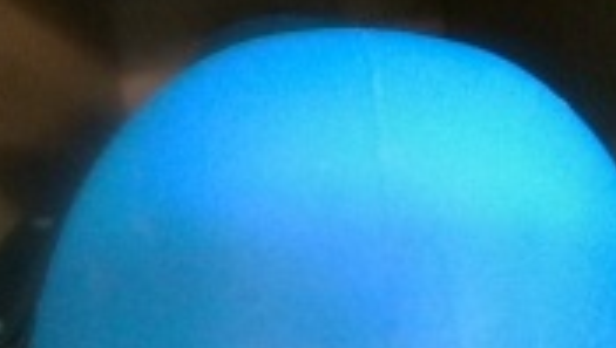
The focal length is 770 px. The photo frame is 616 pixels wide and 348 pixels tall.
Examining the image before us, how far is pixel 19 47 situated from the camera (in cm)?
13.0

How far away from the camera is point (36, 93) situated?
138 millimetres

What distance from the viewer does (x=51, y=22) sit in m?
0.152

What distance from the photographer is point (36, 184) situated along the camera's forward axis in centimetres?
12.5

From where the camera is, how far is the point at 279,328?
2.65 inches

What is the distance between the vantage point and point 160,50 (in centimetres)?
21.1

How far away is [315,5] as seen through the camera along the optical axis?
8.28 inches
